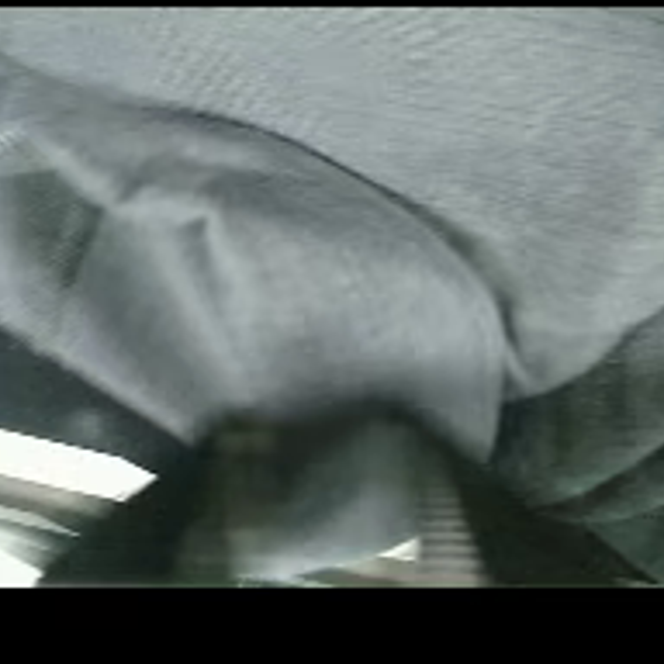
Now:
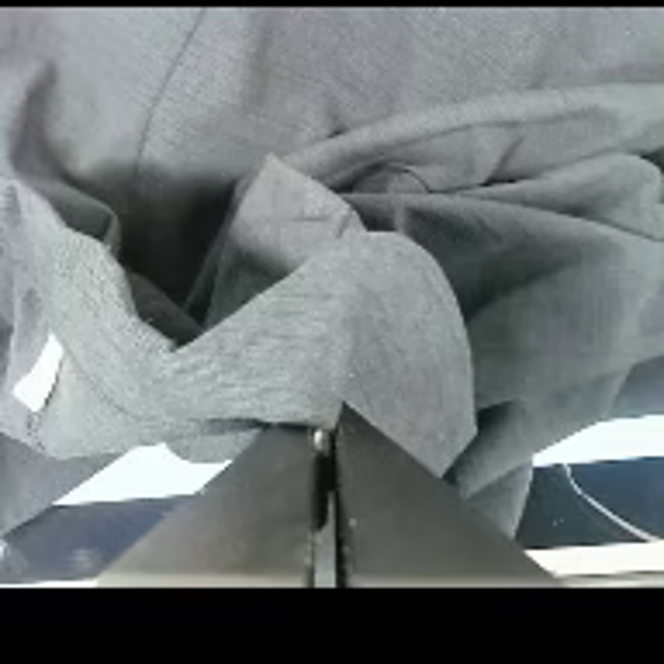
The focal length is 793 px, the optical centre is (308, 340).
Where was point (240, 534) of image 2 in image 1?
on the gripper
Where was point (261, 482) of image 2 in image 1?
on the gripper
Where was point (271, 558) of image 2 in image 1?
on the gripper
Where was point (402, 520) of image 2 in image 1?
on the gripper
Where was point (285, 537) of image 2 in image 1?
on the gripper
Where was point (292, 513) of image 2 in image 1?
on the gripper
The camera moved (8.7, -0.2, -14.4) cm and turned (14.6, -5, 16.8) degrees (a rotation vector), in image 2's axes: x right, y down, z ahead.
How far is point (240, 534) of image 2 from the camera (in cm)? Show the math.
Match in image 1: it moves with the camera, so can't triangulate
Depth ≈ 10.8 cm
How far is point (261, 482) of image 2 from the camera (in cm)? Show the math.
Match in image 1: it moves with the camera, so can't triangulate
Depth ≈ 12.5 cm
